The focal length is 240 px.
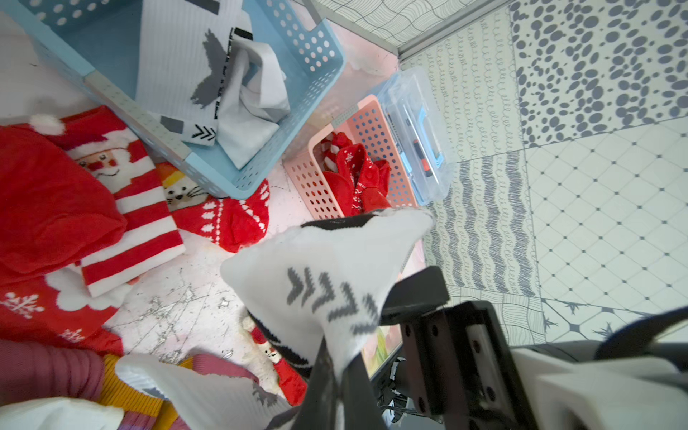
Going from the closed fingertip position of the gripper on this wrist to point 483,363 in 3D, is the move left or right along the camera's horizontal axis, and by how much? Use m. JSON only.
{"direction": "right", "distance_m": 0.075}

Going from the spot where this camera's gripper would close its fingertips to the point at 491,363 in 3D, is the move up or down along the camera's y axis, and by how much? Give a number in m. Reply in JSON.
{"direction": "down", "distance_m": 0.022}

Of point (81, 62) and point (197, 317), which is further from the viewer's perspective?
point (197, 317)

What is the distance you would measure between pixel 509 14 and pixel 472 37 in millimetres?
79

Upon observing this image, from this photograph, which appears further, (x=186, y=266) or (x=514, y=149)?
(x=514, y=149)

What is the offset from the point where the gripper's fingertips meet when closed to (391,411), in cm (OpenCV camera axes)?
(11.9, 38.0, 45.4)

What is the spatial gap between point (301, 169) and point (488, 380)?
1.005 ft

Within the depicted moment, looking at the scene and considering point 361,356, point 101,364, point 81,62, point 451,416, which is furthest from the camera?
point 101,364

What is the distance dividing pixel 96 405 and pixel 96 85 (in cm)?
23.9

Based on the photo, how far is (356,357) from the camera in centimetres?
7.9

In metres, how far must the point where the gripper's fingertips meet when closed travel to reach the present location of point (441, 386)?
0.096

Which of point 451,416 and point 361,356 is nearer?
point 361,356

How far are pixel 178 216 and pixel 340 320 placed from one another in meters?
0.256

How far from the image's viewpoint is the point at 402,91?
1.523ft

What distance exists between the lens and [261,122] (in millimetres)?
338

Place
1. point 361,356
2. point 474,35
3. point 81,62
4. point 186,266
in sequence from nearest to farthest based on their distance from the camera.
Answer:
point 361,356
point 81,62
point 186,266
point 474,35

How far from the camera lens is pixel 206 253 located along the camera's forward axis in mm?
302

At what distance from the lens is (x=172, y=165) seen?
274 mm

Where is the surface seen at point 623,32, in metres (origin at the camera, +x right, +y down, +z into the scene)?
(0.537, -0.311, 0.453)

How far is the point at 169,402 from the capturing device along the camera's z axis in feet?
0.823

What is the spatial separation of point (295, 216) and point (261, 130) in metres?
0.136

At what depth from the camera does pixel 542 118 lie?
1.811ft

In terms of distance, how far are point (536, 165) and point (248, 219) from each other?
65.0 cm

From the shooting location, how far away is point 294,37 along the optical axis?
0.388m

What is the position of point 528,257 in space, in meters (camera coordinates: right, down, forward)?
(0.481, 0.114, 0.613)

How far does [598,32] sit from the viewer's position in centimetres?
47.5

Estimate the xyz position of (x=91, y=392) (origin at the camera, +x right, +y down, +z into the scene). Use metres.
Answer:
(-0.215, 0.149, 0.209)
